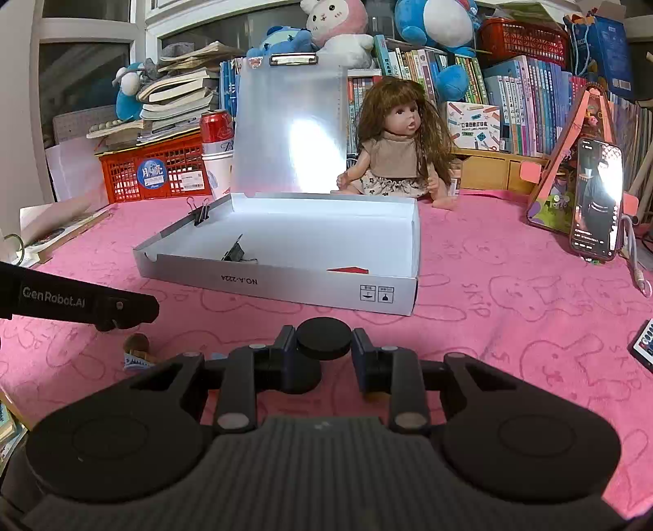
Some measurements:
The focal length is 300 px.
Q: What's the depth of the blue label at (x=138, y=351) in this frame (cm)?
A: 18.8 centimetres
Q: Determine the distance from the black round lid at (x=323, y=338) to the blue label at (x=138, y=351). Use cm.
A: 15.4 centimetres
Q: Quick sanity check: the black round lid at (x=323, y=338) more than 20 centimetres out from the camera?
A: no
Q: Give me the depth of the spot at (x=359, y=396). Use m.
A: 0.172 metres
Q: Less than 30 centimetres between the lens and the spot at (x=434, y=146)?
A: no
